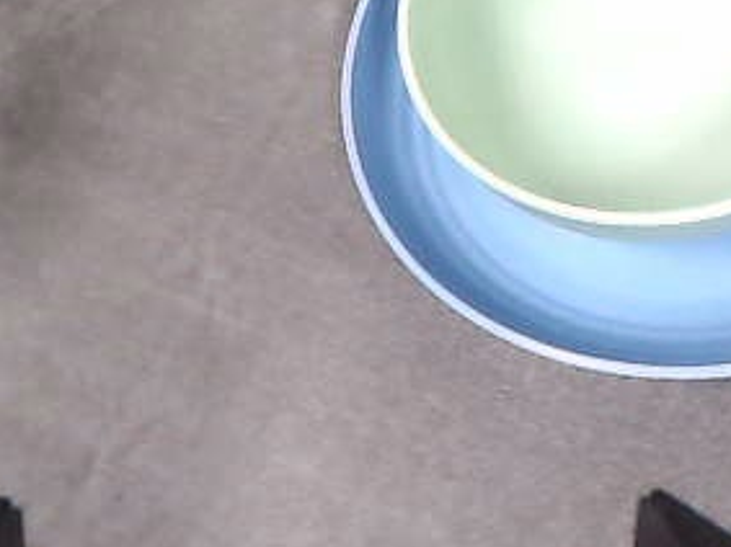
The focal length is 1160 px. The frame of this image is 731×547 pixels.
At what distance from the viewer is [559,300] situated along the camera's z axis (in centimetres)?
33.9

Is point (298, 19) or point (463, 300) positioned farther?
point (298, 19)

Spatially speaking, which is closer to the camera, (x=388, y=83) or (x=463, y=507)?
(x=463, y=507)

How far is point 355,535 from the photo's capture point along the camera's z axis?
1.094ft

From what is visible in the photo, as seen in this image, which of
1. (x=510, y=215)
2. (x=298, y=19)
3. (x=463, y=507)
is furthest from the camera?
(x=298, y=19)

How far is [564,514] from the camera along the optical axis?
0.319 meters

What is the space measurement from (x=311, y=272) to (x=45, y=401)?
0.098m

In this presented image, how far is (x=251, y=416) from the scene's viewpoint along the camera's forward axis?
1.167ft

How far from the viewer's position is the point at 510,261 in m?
0.348

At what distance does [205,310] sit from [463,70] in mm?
113

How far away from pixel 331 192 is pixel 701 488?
0.477ft

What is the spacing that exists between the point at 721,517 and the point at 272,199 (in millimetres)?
169

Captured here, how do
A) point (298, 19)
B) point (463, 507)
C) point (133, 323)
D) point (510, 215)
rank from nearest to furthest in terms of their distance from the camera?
point (463, 507) < point (510, 215) < point (133, 323) < point (298, 19)

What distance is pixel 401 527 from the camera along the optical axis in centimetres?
33.0

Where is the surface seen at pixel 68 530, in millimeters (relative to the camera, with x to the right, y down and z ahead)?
(-92, 80, 359)

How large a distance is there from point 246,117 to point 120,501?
0.135 meters

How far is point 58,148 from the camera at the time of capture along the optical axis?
41.6cm

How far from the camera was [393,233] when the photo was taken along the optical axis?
1.124 ft

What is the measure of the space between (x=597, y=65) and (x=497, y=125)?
0.048m

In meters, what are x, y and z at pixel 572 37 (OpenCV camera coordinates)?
(0.064, -0.074, 0.364)

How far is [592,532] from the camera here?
315 millimetres

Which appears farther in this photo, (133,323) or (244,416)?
(133,323)

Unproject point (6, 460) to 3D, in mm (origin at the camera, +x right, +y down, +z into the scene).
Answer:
(-116, 61, 374)
